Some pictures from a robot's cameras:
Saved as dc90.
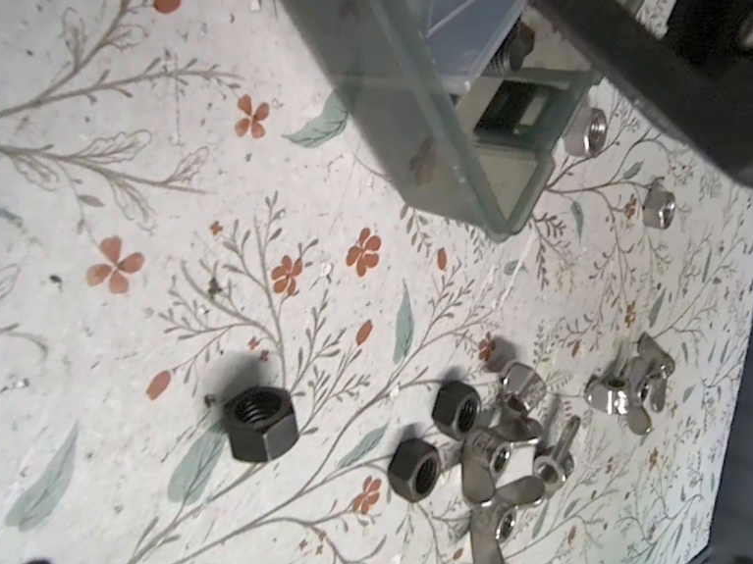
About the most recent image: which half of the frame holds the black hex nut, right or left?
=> Left
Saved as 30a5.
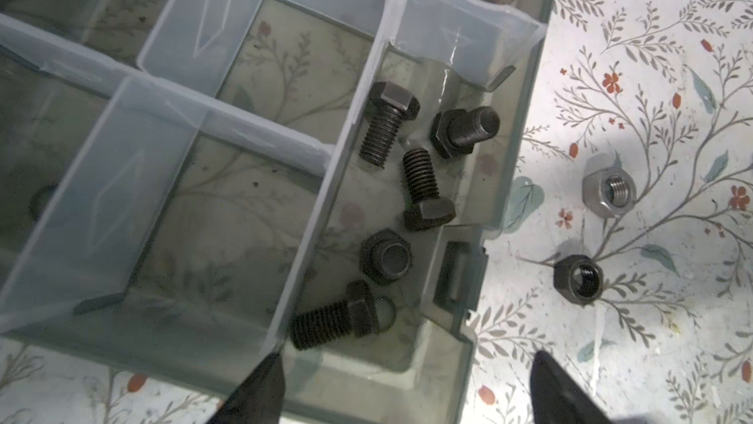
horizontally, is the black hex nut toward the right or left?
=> Right
